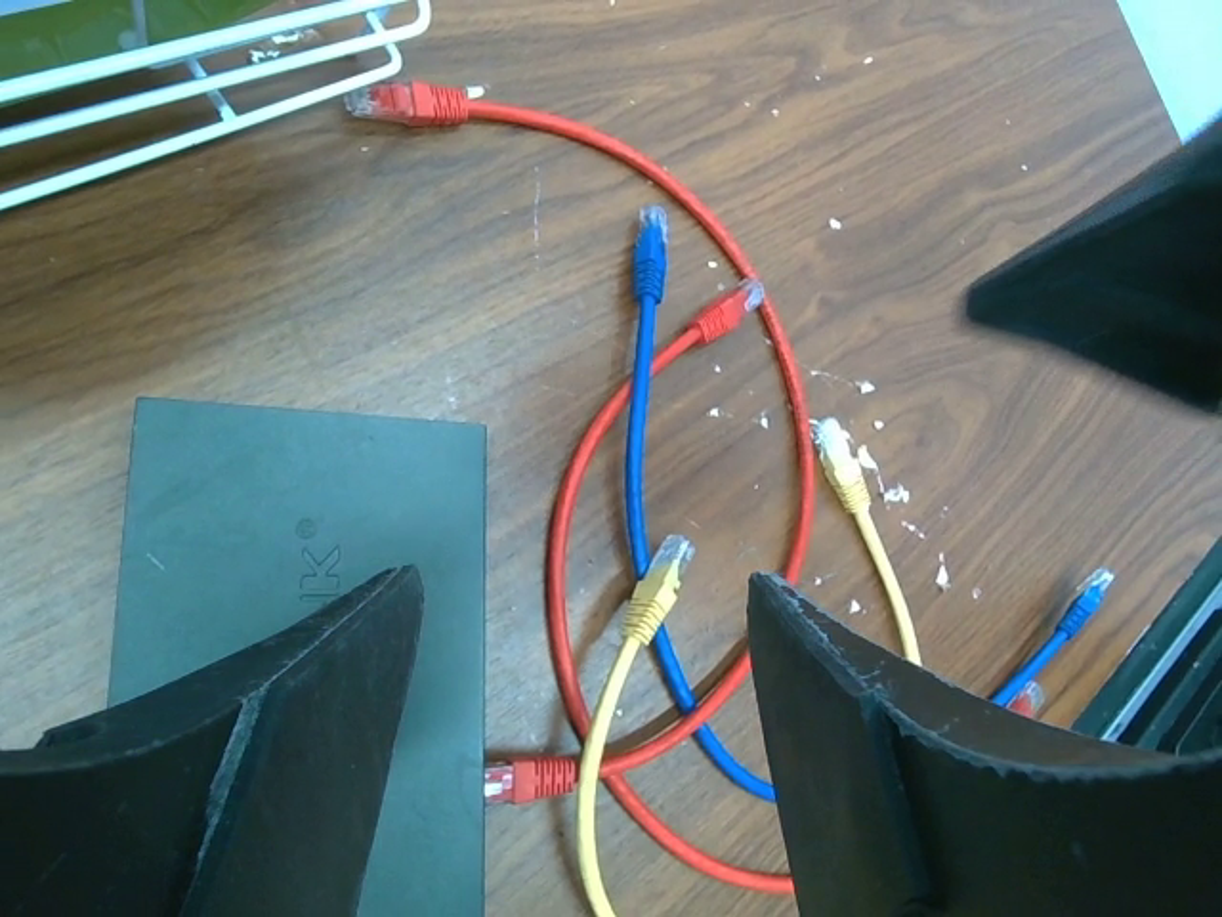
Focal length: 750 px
To grasp the red plug seen at 520,778, the gripper must open about 1.5 cm.
The estimate for the length of the red plug seen at 520,778 is 3.1 cm.
The camera sees the red plug seen at 520,778 at a depth of 23.9 cm.
